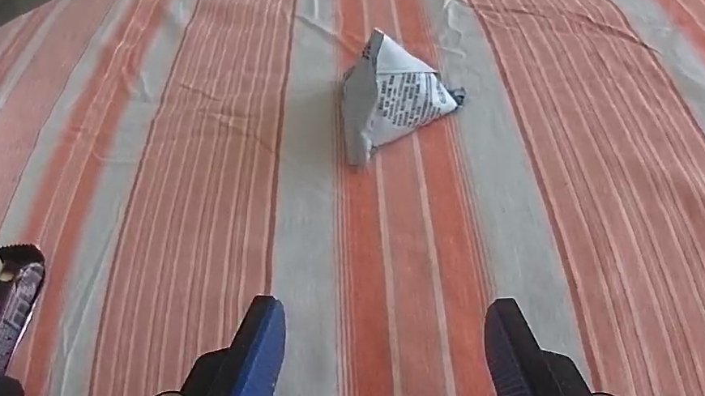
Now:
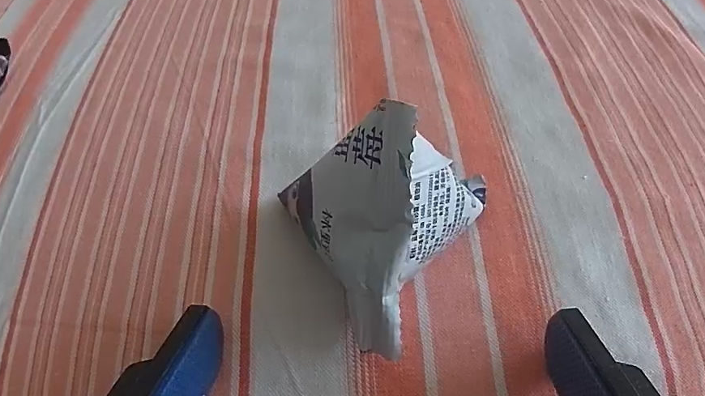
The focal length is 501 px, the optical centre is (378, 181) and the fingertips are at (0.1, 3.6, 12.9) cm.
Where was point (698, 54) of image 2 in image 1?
out of view
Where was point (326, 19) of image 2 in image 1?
[326, 236]
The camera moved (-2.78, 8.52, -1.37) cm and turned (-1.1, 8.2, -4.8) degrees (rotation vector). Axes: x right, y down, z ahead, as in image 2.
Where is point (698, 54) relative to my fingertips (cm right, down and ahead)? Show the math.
In image 1: out of view, so can't triangulate
Depth by eye ~ 18.9 cm
Right of the camera ~ 14.6 cm
Down from the camera ~ -5.8 cm
Offset = (right, down, depth) - fingertips = (14.6, -5.8, 18.9) - (0.1, 3.6, 12.9) = (14.5, -9.4, 6.0) cm
Between the fingers? no
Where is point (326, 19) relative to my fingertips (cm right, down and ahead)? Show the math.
In image 1: (326, 236)
Lens distortion: small
With the camera's turn undone = (326, 236) rotated by (1.1, -8.2, 4.8) degrees = (248, 220)
Parallax in y = 220 - 19 = 201 px
Pixels from centre = 220 - 181 = 39 px
Depth = (focal length * move down - pixels from centre * move ahead) / parallax = (501 * 8.52 - 39 * (-1.37)) / 201 = (4268.52 - (-53.43)) / 201 = 4321.95 / 201 = 21.5 cm
Right of the camera ~ -2.3 cm
Down from the camera ~ -7.3 cm
Offset = (right, down, depth) - fingertips = (-2.3, -7.3, 21.5) - (0.1, 3.6, 12.9) = (-2.4, -10.9, 8.6) cm
Between the fingers? no
